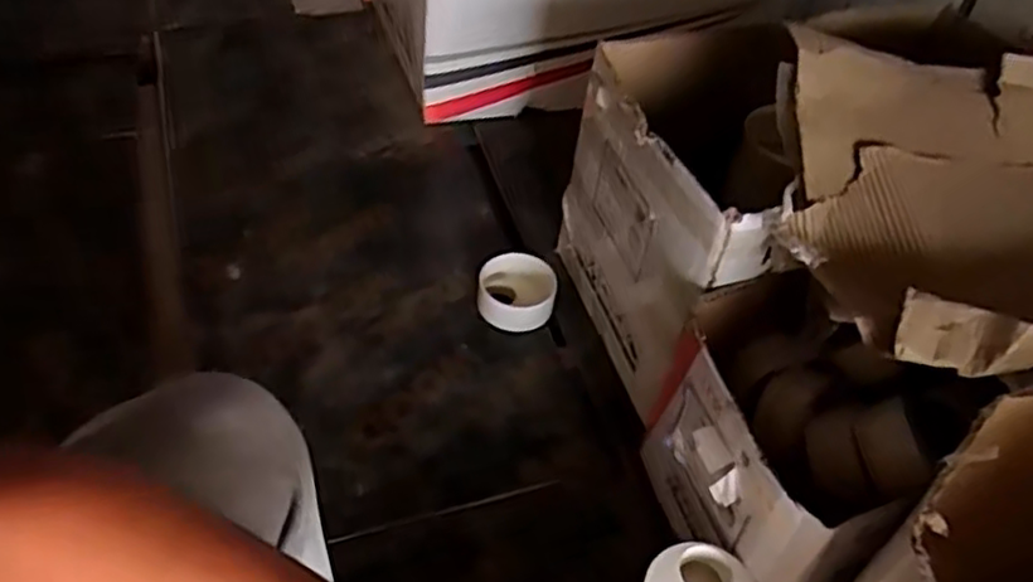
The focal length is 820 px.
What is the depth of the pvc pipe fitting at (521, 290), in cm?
120.1
